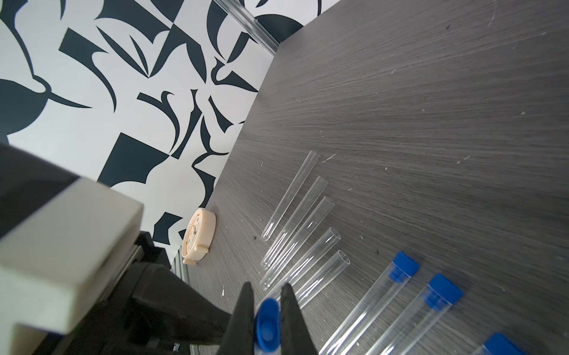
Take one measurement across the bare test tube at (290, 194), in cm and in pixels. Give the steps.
Physical span ≈ 16.0 cm
Edge pixels: (263, 240), (315, 152)
Span in the image = sqrt((315 - 263)^2 + (240 - 152)^2) = 102 px
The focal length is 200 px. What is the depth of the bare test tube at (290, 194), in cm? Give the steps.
Depth = focal length * physical span / span in the image = 200 * 16.0 / 102 = 31.4 cm
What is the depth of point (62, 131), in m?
0.50
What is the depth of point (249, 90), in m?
0.70
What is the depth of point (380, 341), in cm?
15.7
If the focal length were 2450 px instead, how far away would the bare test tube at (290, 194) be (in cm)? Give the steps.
Depth = focal length * physical span / span in the image = 2450 * 16.0 / 102 = 384.3 cm
